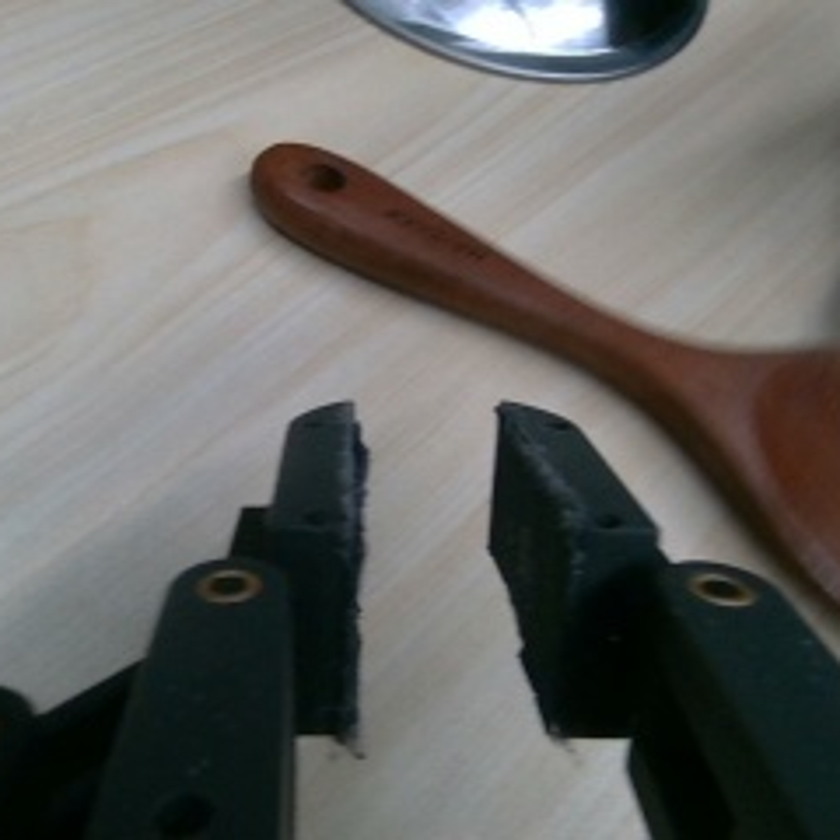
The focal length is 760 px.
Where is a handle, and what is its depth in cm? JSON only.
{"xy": [330, 204], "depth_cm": 17.2}
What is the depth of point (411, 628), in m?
0.146
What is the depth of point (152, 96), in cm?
19.5
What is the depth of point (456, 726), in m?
0.139
